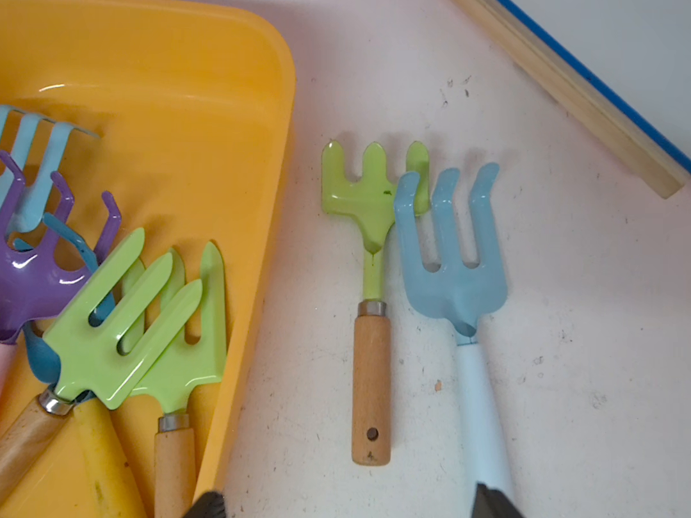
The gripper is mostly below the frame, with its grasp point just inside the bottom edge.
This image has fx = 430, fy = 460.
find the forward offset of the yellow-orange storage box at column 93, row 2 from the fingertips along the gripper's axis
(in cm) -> 25.0
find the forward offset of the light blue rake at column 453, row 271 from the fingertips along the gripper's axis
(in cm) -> 18.1
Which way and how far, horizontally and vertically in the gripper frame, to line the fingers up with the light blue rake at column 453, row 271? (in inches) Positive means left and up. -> [-2.3, -1.4]
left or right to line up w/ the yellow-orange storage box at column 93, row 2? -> left
